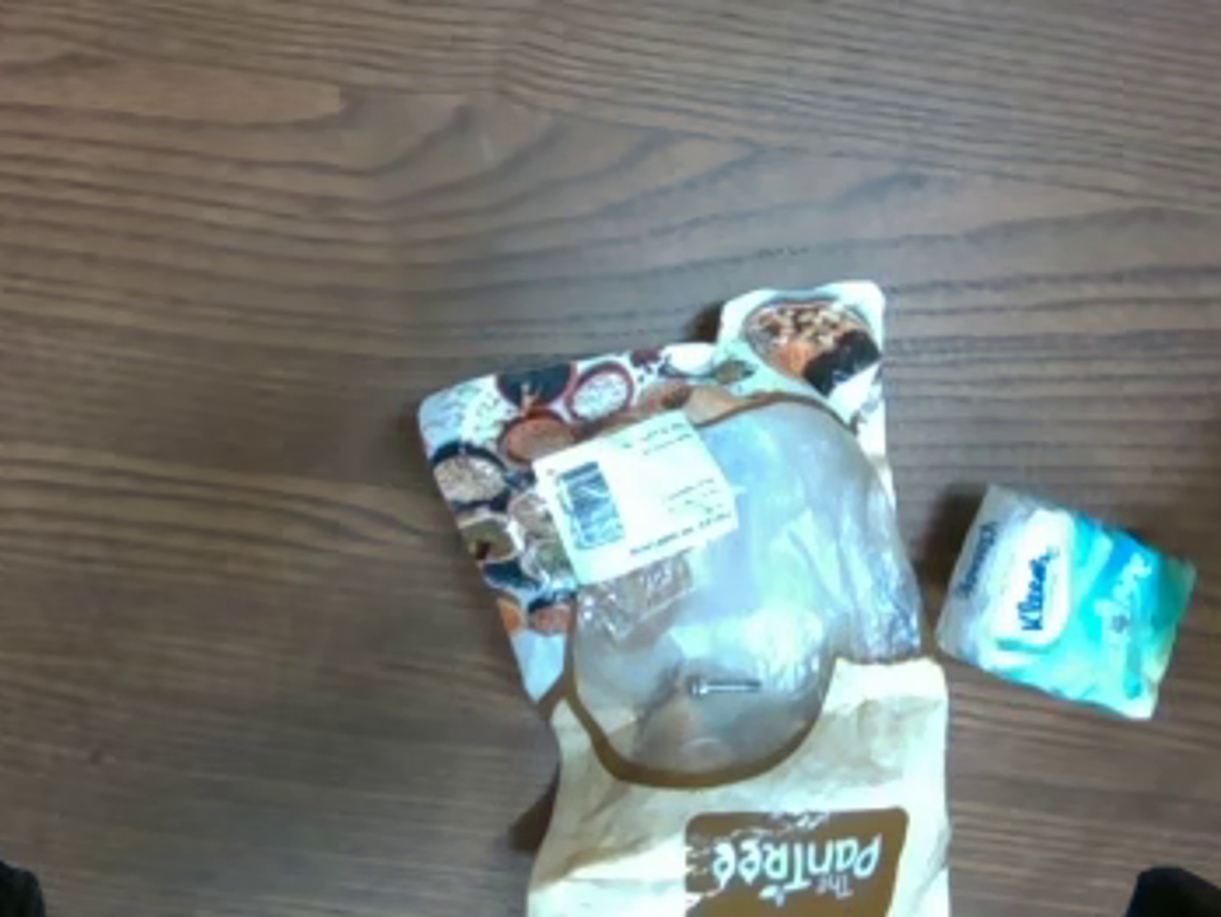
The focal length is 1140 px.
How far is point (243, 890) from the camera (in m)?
0.369
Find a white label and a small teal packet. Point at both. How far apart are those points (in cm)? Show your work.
White label: pixel (638, 491), depth ≈ 31.7 cm
Small teal packet: pixel (1065, 603), depth ≈ 33.3 cm
Offset in the image plane ≈ 13.1 cm
Depth offset = 33.3 - 31.7 = 1.6 cm
Distance = √(offset in the image plane² + depth offset²) = √(13.1² + 1.6²) = 13.2 cm
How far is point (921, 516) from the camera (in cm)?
37.2
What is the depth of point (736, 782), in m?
0.332
